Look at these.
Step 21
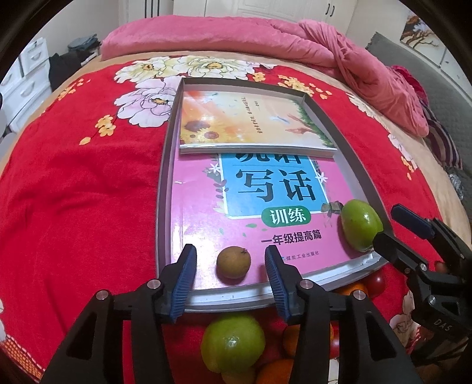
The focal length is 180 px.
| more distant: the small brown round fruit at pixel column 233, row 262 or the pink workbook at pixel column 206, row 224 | The pink workbook |
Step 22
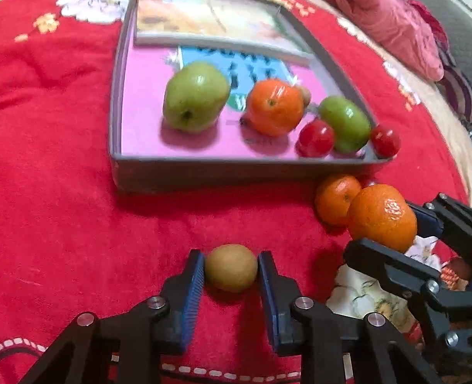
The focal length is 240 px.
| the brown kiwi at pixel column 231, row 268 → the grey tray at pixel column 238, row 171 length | 5.1 cm |
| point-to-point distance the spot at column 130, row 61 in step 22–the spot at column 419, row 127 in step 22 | 43.7 cm |
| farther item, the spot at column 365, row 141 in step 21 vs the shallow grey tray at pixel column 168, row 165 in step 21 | The spot at column 365, row 141 in step 21 |
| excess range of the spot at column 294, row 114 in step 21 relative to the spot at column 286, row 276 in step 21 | 17.2 cm |
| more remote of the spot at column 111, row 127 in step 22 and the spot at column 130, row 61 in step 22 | The spot at column 130, row 61 in step 22 |
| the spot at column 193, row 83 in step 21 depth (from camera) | 24.1 cm |
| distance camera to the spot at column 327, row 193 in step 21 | 18.8 cm |
